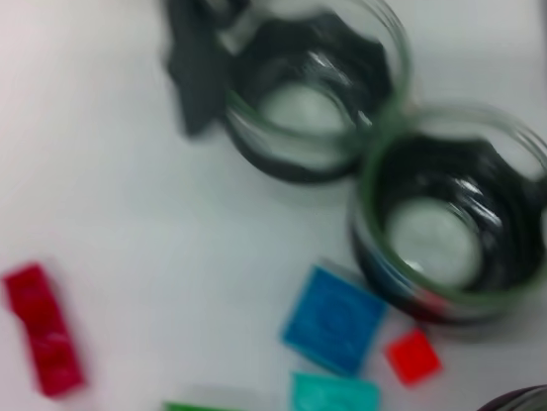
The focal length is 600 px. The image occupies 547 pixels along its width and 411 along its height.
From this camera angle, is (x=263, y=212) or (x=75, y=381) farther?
(x=263, y=212)

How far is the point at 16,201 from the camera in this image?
24.6cm

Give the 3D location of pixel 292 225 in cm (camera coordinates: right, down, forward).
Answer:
(0.8, 0.8, 24.6)

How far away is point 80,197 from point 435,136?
0.144 meters

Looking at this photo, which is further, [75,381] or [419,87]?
[419,87]

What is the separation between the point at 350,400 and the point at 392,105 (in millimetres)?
112

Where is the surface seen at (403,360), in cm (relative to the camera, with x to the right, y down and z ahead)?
(4.8, 5.7, 22.0)

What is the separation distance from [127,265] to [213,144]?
0.063m

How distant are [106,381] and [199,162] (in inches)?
3.68

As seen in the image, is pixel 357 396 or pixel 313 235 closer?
pixel 357 396

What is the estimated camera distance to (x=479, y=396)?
0.223 metres

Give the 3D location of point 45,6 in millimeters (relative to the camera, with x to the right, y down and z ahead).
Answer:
(-105, -92, 282)

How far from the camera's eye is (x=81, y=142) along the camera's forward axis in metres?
0.257

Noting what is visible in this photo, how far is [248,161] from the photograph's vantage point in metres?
0.257

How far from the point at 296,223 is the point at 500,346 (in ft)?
0.304

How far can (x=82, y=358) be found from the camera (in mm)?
224

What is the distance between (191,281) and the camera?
23.6cm

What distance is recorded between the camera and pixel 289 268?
240 mm

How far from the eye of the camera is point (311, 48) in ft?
0.867

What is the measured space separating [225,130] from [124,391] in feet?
0.369

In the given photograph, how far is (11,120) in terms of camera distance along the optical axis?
0.853ft
